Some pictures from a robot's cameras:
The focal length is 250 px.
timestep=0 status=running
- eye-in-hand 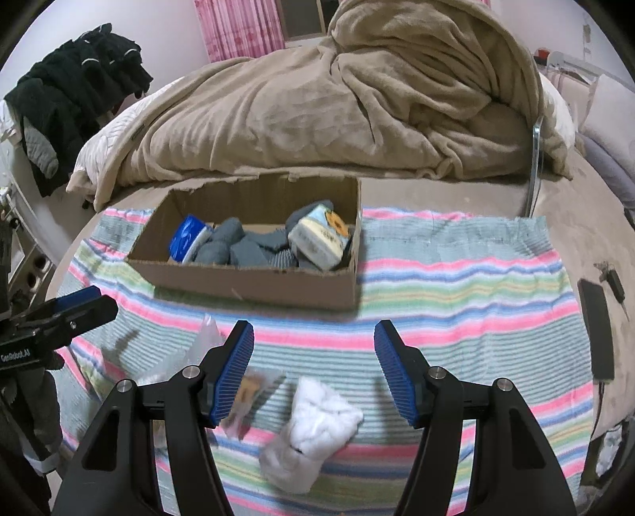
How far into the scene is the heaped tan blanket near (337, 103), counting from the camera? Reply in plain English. Roughly 0.355 m.
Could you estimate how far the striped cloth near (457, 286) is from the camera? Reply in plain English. It's about 0.214 m away.
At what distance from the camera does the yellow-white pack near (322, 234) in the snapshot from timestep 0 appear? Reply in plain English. I'd estimate 0.198 m.
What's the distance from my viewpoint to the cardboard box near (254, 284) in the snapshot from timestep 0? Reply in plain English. The cardboard box near (254, 284) in the snapshot from timestep 0 sits about 0.196 m away.
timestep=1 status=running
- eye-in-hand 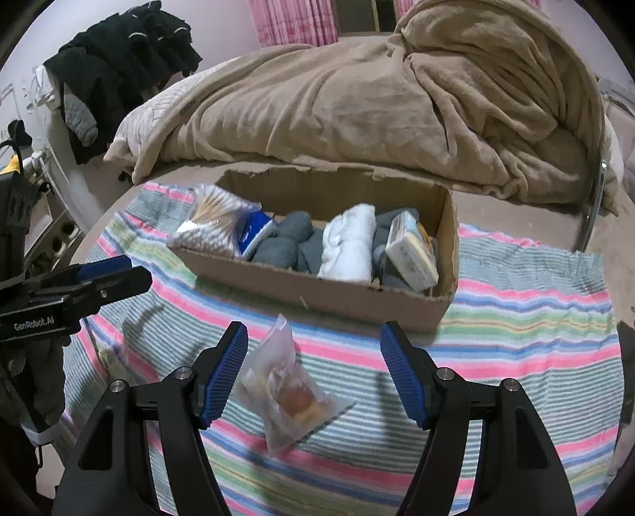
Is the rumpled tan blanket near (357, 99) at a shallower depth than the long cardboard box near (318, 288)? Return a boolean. false
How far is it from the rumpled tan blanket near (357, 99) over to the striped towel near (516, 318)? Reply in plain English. ~0.380 m
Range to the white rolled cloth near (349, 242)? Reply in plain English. Close to 0.182 m.
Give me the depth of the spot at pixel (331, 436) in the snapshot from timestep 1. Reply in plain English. About 0.144 m from the camera.
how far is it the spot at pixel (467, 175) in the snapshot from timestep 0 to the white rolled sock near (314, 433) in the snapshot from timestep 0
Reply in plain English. Estimated: 0.463 m.
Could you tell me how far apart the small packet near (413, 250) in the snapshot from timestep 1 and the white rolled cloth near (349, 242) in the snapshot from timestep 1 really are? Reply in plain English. I'd say 0.048 m.
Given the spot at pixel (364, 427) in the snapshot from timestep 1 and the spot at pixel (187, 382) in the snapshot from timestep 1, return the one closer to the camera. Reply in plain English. Going with the spot at pixel (187, 382) in the snapshot from timestep 1.
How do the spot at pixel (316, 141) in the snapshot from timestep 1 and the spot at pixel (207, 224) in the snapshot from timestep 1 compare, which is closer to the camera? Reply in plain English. That would be the spot at pixel (207, 224) in the snapshot from timestep 1.
